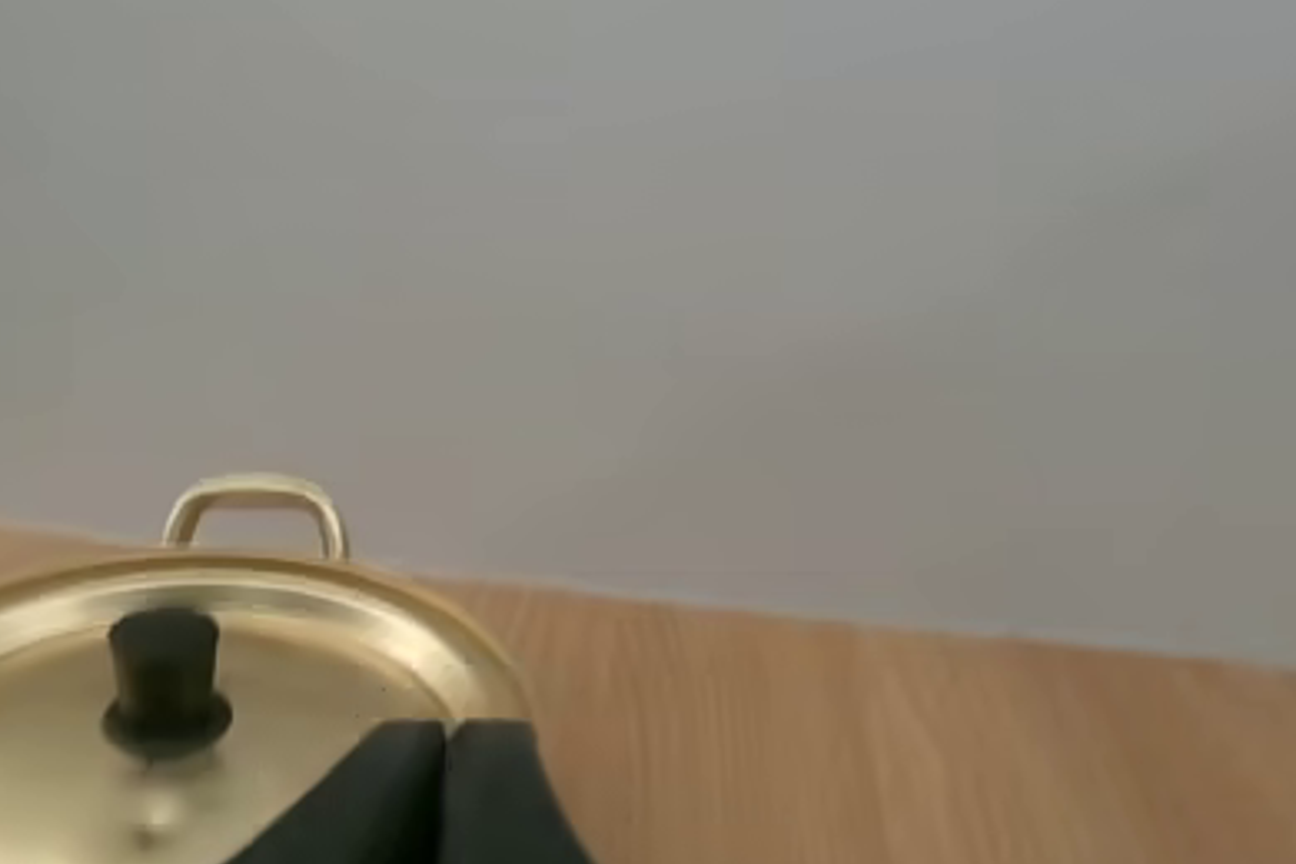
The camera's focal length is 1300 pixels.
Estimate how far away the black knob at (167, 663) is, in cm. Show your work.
Real size ≈ 3.1 cm
Edges: (167, 609), (167, 759)
Size in the image = 759 - 609 = 150 px
Distance = focal length · real size / size in the image = 1300 · 3.1 / 150 = 26.9 cm
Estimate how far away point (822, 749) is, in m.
0.419
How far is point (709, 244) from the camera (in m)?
0.457
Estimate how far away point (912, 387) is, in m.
0.472
